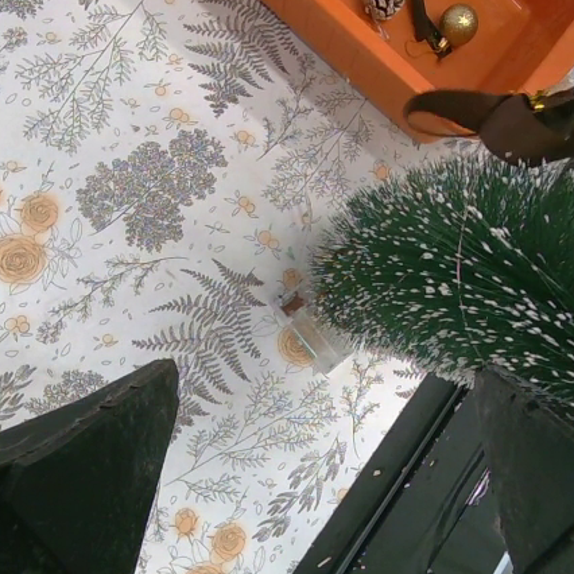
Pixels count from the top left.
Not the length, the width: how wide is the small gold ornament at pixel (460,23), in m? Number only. 0.036
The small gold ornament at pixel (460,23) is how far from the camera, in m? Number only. 0.505
